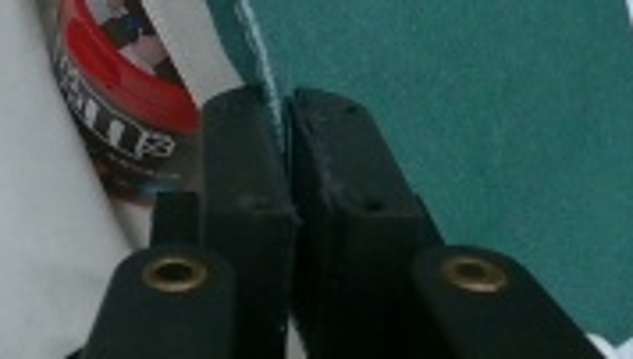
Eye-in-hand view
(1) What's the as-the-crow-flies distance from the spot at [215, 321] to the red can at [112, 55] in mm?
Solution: Approx. 106 mm.
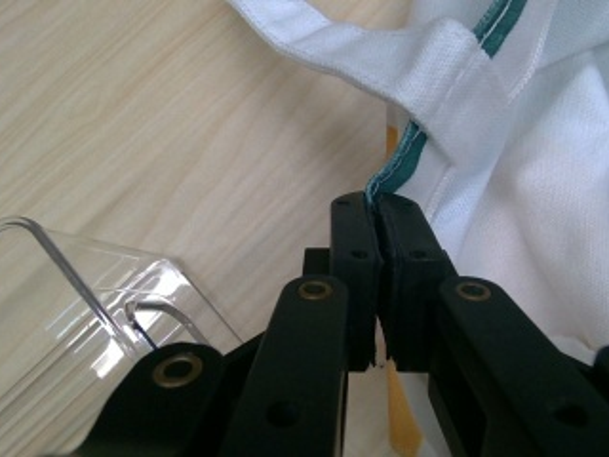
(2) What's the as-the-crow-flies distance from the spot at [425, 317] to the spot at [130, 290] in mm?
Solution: Approx. 147 mm.
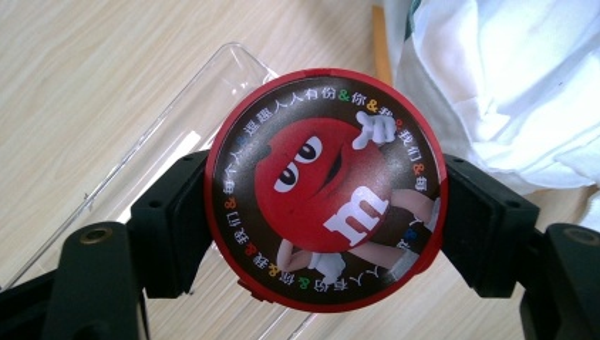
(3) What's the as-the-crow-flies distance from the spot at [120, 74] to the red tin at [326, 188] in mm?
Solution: Approx. 287 mm.
